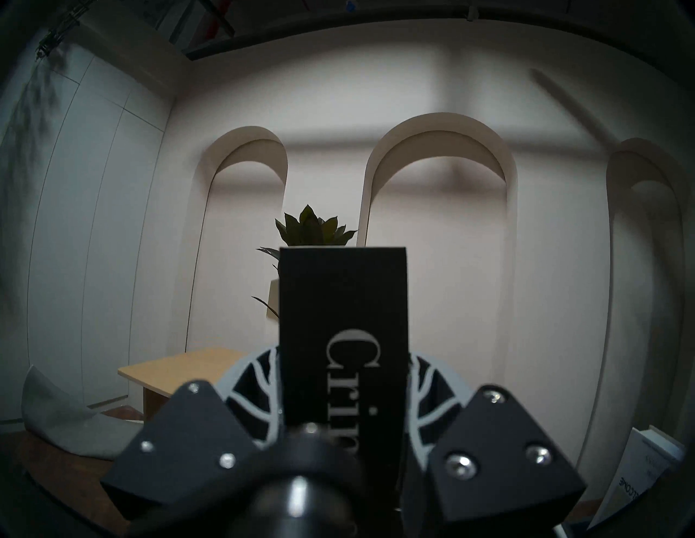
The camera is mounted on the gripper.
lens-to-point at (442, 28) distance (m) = 1.41
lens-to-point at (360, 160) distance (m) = 1.47
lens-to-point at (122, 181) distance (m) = 1.65
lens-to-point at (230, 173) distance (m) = 1.94
